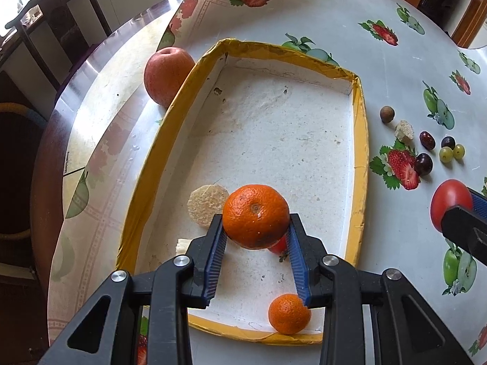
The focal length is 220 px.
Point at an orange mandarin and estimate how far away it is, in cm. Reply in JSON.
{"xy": [256, 215], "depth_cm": 10.1}
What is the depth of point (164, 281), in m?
0.07
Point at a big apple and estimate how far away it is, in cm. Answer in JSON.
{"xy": [167, 74], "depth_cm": 20.6}
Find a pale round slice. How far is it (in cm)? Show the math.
Pixel: (205, 202)
Opposite edges: (197, 223), (214, 184)
Apparent size = √((214 - 197)² + (223 - 184)²) = 43 px
True size ≈ 3.6 cm
Depth = focal length · true size / apparent size = 220 · 3.6 / 43 = 18.4 cm
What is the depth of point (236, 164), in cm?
22.0
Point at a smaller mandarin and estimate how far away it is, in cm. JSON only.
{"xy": [288, 313], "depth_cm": 13.3}
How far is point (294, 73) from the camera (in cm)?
26.4
